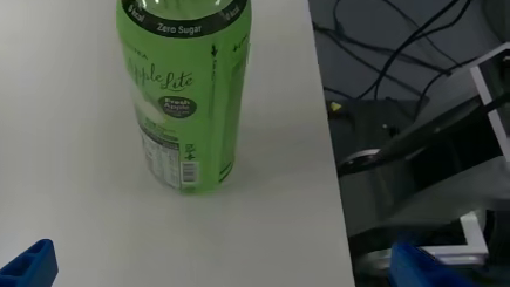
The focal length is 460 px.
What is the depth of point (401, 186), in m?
0.712
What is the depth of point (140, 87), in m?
0.231
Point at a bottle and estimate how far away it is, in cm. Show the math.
Position in the image: (182, 26)
Edges: (119, 35), (249, 35)
Span in pixels = 249 - 119 = 130 px
Real span ≈ 5.9 cm
Depth = focal length × real span / span in pixels = 460 × 5.9 / 130 = 20.9 cm
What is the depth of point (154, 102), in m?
0.233
